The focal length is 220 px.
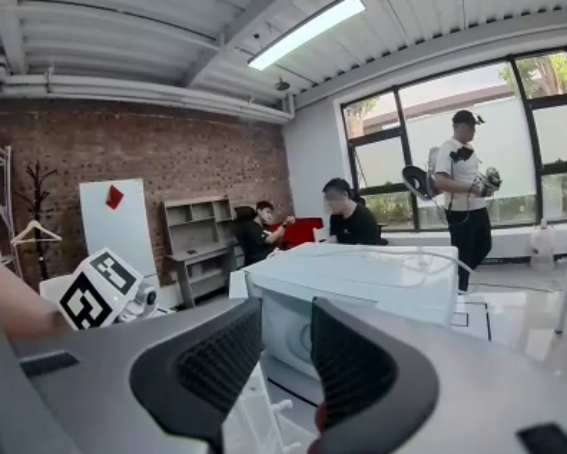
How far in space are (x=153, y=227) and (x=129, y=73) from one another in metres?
1.935

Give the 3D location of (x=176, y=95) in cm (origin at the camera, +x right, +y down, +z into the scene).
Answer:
(-128.6, -151.6, 211.5)

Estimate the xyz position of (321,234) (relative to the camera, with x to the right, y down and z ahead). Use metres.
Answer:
(0.359, 0.072, 2.041)

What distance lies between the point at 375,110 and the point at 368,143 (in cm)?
54.6

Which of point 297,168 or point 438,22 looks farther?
point 297,168

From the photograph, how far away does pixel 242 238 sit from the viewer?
245.7cm

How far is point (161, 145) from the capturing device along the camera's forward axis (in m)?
2.362

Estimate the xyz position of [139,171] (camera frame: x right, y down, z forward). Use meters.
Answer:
(-1.689, -0.605, 2.209)

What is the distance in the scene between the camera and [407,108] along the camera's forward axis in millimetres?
2589

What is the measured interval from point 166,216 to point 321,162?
2532mm

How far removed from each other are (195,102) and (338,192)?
2.142m

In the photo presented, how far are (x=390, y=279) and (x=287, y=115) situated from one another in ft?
11.720

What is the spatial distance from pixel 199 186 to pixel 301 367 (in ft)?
8.796

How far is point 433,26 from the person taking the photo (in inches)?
60.19

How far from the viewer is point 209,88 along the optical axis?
2730 millimetres

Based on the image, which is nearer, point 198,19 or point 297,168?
point 198,19

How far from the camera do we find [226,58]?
2074 mm

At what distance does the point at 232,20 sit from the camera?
1478 millimetres

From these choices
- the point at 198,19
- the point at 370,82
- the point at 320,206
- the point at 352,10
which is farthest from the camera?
the point at 320,206

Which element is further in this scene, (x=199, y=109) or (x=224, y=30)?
(x=199, y=109)

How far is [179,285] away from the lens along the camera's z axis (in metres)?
2.540

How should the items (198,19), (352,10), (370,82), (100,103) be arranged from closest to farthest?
(352,10)
(198,19)
(100,103)
(370,82)

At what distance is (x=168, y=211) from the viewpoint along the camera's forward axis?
96.14 inches
